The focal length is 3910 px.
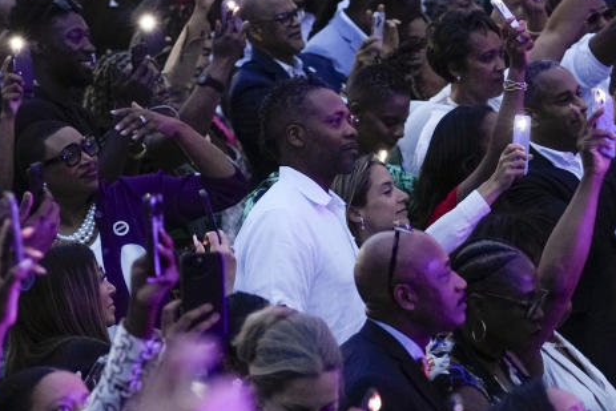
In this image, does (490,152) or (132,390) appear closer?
(132,390)

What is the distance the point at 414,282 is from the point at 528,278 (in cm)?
72

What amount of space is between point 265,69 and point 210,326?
7.05m

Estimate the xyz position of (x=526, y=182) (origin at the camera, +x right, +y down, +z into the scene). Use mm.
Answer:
(755, -78, 13535)

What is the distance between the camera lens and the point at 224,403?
429 centimetres

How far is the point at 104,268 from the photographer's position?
13685mm

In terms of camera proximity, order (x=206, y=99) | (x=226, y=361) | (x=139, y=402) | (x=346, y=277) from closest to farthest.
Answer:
(x=139, y=402)
(x=226, y=361)
(x=346, y=277)
(x=206, y=99)

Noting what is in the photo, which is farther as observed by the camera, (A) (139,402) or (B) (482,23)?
(B) (482,23)

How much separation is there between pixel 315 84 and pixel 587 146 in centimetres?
175

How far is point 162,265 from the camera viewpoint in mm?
8468

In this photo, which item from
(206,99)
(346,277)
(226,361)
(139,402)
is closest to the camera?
(139,402)

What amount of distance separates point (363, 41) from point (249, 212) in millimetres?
4495

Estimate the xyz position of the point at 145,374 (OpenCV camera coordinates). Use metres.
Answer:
(-0.35, 0.37, 8.45)

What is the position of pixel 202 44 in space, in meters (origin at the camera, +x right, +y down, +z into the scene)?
(-0.46, -0.71, 17.24)

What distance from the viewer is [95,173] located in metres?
13.9

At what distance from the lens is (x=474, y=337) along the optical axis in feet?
36.3

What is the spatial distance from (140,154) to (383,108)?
1.21m

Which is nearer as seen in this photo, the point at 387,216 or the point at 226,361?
the point at 226,361

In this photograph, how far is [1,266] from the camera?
25.7 ft

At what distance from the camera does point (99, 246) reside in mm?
13677

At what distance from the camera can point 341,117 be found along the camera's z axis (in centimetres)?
1287

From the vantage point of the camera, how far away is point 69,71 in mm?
16273

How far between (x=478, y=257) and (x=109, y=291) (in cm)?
118
